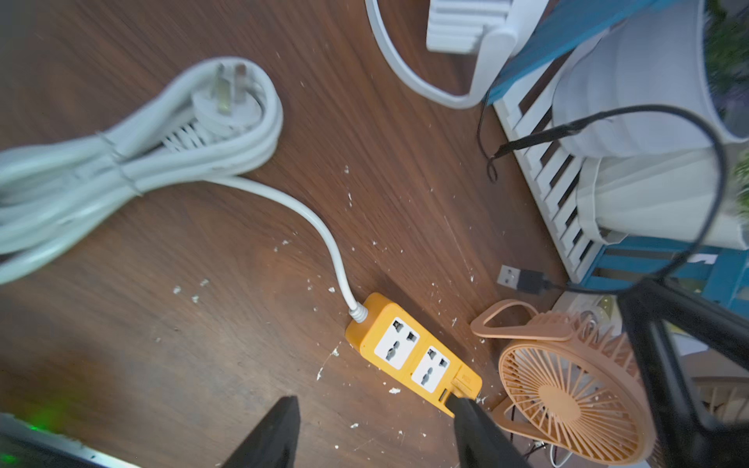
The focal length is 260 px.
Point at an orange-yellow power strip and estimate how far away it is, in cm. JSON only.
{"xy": [388, 338], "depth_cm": 21.8}
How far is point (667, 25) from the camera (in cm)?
18.2
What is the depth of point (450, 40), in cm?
17.5
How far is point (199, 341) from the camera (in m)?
0.178
